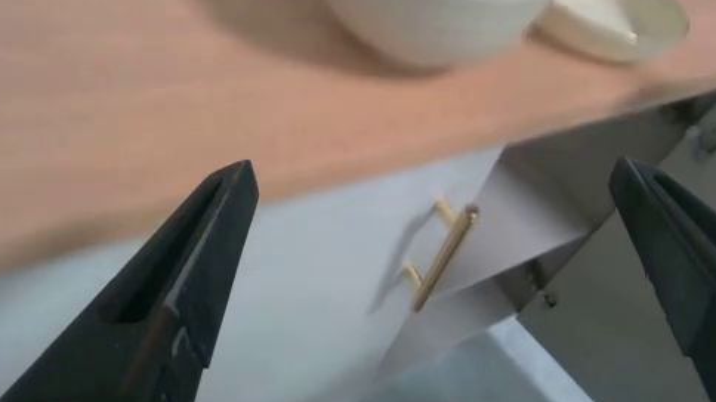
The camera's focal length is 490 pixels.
Of the surface at (648, 28) and the surface at (469, 141), the shallower in depth is the surface at (469, 141).
From the viewpoint of this photo, the surface at (8, 135) is 7.3 inches away.
The surface at (593, 257) has a depth from the camera of 30.3 inches.
Of the surface at (619, 356) and the surface at (280, 189), the one with the larger depth is the surface at (619, 356).
The surface at (120, 188) appears at a camera distance of 7.0 inches.
Going straight from the surface at (469, 141) to the surface at (280, 189) covers 4.0 inches.
The surface at (593, 257) and the surface at (619, 356) sit about 7.3 inches from each other.
